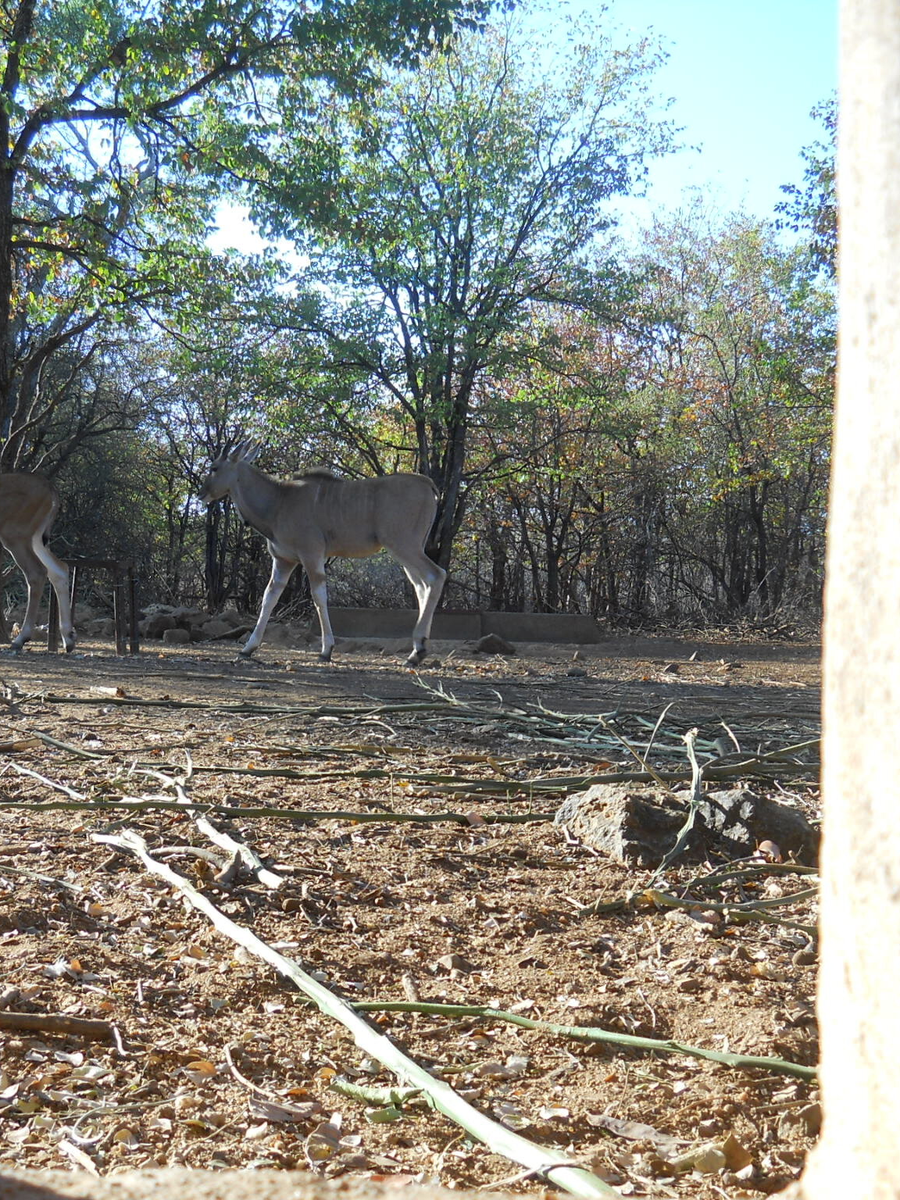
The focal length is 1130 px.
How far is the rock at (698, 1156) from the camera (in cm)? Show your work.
Edge pixels: (670, 1160), (726, 1160)
Real size: about 8.6 cm
Size in pixels = 726 - 670 = 56 px
Distance from the camera = focal length * real size / size in pixels = 1130 * 8.6 / 56 = 173.5 cm
